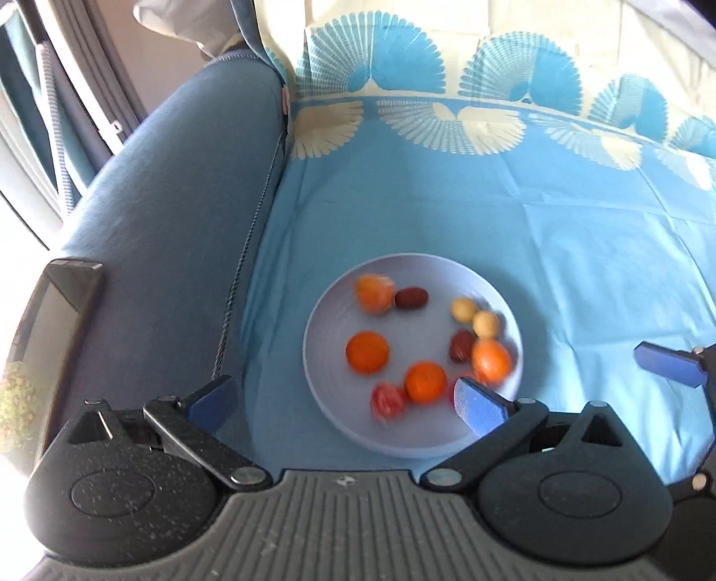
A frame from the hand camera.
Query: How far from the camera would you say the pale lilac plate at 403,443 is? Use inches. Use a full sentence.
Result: The camera sees the pale lilac plate at 403,443 at a depth of 9.8 in.
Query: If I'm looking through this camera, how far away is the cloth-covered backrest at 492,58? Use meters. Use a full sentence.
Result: The cloth-covered backrest at 492,58 is at a depth of 0.437 m.
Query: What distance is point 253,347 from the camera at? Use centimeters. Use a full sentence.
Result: The camera sees point 253,347 at a depth of 31.8 cm.
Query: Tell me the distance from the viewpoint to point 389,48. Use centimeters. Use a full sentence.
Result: The depth of point 389,48 is 44.4 cm.
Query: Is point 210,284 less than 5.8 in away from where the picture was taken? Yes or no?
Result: No.
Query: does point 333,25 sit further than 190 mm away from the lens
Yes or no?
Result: Yes.
